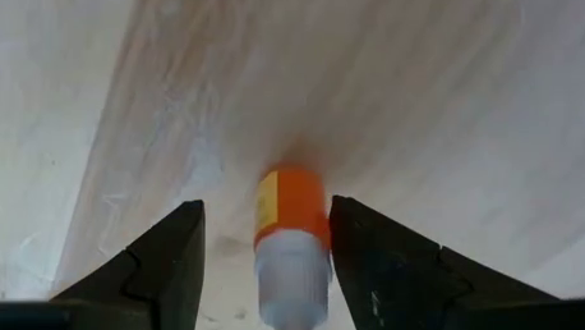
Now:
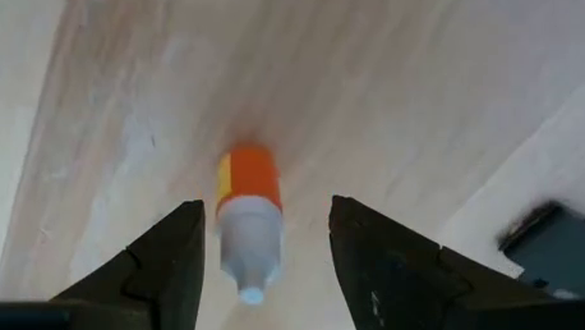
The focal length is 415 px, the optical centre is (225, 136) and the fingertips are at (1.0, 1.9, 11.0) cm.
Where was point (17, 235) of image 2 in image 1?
[73, 252]
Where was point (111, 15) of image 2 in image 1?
[185, 28]
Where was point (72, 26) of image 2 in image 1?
[139, 40]
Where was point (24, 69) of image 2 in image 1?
[85, 87]
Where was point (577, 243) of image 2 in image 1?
out of view
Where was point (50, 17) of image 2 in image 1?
[114, 30]
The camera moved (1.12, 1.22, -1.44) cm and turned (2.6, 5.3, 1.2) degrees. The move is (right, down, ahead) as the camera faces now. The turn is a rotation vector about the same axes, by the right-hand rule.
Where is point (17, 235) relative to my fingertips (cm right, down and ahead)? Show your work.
Same point in image 1: (73, 252)
Lens distortion: small
Corrected for the turn = (73, 252) rotated by (-2.6, -5.3, -1.2) degrees = (28, 281)
Disparity in y = 281 - 235 = 46 px
Pixels from centre = 281 - 136 = 145 px
Depth = (focal length · move down - pixels from centre · move ahead) / disparity = (415 · 1.22 - 145 · (-1.44)) / 46 = (506.3 - (-208.8)) / 46 = 715.1 / 46 = 15.5 cm
Right of the camera ≈ -7.9 cm
Down from the camera ≈ 3.8 cm
From the fingertips = (right, down, depth) - fingertips = (-7.9, 3.8, 15.5) - (1.0, 1.9, 11.0) = (-8.9, 1.9, 4.5) cm
Would closing now pinch that exact spot? no
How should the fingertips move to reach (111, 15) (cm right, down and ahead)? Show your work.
Same point in image 1: (185, 28)
Lens distortion: small
Corrected for the turn = (185, 28) rotated by (-2.6, -5.3, -1.2) degrees = (144, 48)
Disparity in x = 144 - 111 = 33 px
Pixels from centre = 144 - 225 = -81 px
Depth = (focal length · move right - pixels from centre · move ahead) / disparity = (415 · 1.12 - (-81) · (-1.44)) / 33 = (464.8 - 116.64) / 33 = 348.16 / 33 = 10.6 cm
Right of the camera = (x - centre x) · depth / focal length = (111 - 225) · 10.6 / 415 = -2.9 cm
Down from the camera = (y - centre y) · depth / focal length = (15 - 136) · 10.6 / 415 = -3.1 cm
From the fingertips = (right, down, depth) - fingertips = (-2.9, -3.1, 10.6) - (1.0, 1.9, 11.0) = (-3.9, -5.0, -0.4) cm
Would closing now pinch that exact spot? no
